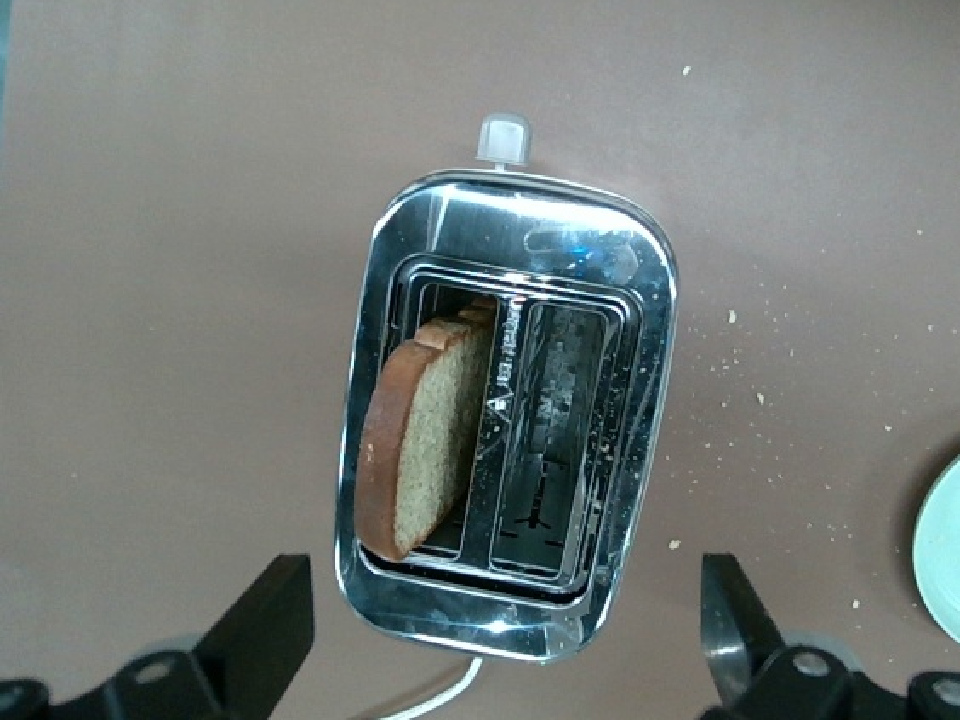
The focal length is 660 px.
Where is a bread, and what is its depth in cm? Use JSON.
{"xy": [421, 422], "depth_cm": 28.8}
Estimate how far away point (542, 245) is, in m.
0.300
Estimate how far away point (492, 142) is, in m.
0.345
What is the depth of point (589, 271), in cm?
30.1
